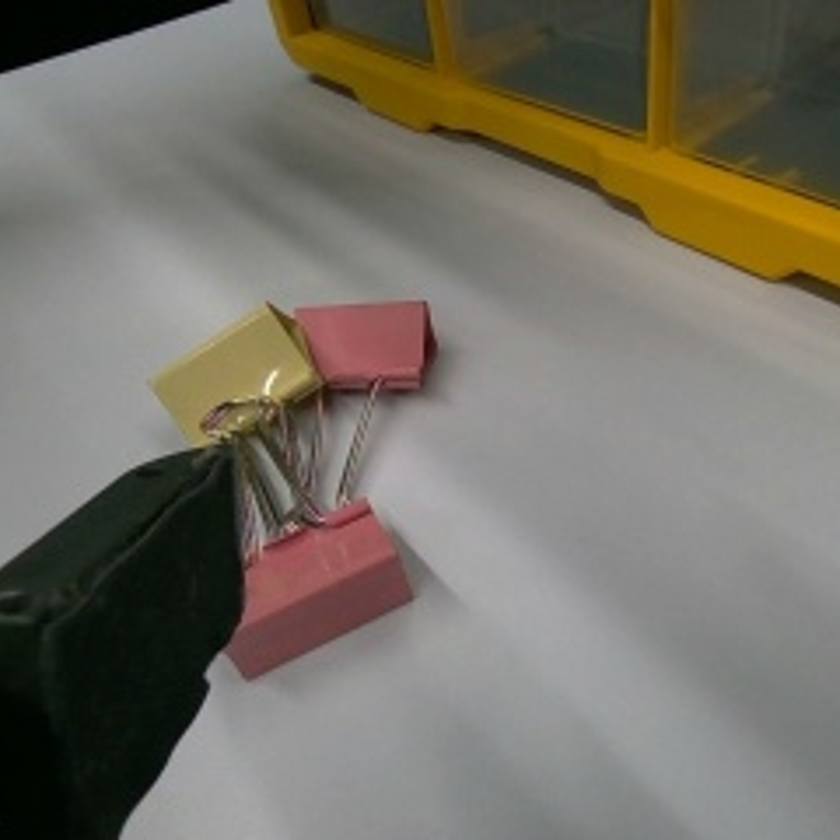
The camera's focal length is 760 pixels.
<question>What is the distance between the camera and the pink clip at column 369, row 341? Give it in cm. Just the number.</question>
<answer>22.5</answer>
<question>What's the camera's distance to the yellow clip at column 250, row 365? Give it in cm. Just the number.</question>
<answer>21.3</answer>
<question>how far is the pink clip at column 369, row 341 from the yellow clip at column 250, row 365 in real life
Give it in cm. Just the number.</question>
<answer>3.4</answer>
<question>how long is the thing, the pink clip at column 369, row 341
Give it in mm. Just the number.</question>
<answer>37</answer>
